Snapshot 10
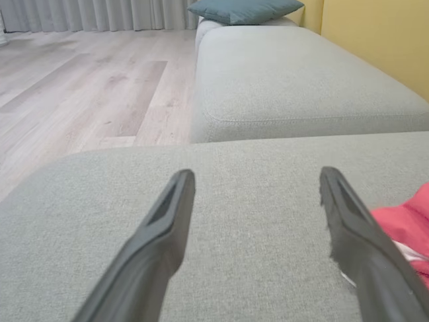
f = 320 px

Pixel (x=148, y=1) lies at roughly 11.4 ft from the camera.
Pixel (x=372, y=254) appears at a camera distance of 0.2 ft.
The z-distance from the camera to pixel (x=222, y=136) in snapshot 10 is 2.2 ft.
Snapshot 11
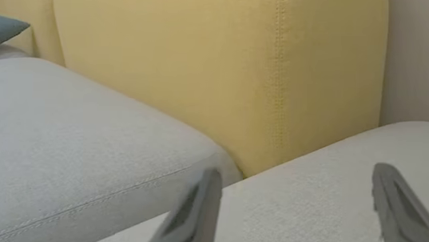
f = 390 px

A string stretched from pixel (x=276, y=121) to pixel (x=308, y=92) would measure 0.2 ft.
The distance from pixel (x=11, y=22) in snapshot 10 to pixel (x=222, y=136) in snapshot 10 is 12.8 ft.
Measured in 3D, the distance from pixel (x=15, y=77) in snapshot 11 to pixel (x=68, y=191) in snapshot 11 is 2.3 ft.
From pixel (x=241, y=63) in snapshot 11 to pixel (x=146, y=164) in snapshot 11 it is 0.7 ft.
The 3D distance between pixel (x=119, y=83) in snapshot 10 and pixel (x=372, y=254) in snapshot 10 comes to 6.7 ft.
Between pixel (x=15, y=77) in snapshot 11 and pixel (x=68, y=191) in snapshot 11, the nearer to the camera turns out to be pixel (x=68, y=191) in snapshot 11.
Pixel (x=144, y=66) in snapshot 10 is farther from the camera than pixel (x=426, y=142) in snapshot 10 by 6.1 ft.
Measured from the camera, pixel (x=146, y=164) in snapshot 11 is 1.9 ft away.
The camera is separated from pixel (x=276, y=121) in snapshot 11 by 2.0 ft.
